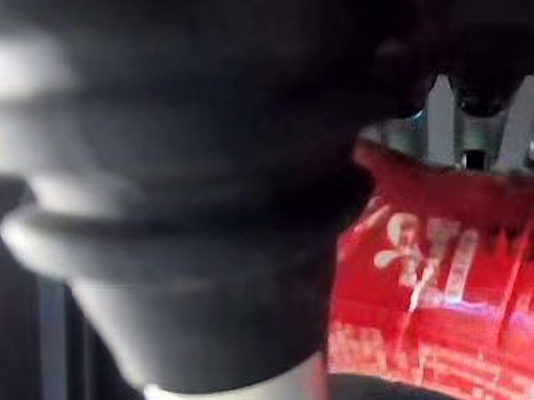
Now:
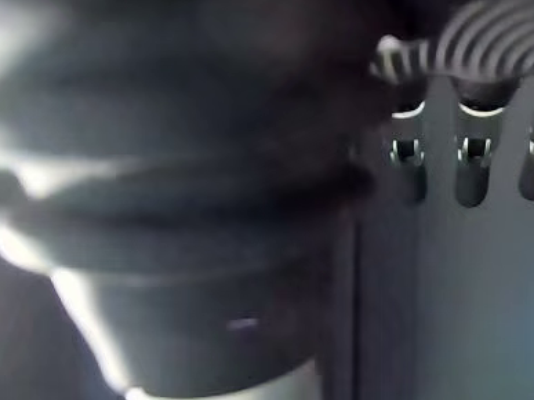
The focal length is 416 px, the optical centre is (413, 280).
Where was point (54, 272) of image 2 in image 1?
on the gripper
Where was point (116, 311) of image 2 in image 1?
on the gripper
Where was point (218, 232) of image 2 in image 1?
on the gripper
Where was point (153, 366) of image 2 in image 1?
on the gripper
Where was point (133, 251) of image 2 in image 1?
on the gripper
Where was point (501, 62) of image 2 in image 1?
on the gripper
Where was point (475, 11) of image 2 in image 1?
on the gripper
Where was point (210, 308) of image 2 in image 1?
on the gripper
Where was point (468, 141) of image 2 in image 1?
on the gripper
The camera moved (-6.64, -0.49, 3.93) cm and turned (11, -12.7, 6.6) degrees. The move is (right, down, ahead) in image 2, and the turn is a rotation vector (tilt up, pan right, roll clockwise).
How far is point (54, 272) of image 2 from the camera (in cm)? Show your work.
Match in image 1: it moves with the camera, so can't triangulate
Depth ≈ 5.3 cm
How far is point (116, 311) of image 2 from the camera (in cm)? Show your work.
Match in image 1: it moves with the camera, so can't triangulate
Depth ≈ 5.5 cm
